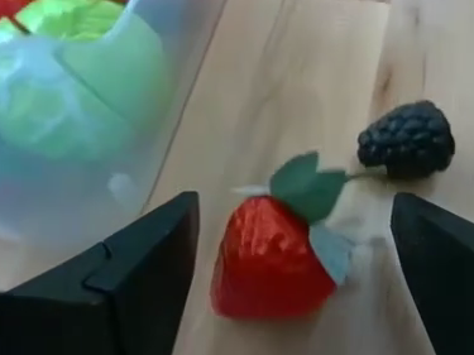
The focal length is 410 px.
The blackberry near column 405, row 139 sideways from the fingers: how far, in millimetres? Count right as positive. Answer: 28
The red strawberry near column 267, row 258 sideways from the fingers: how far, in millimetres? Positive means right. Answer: -10
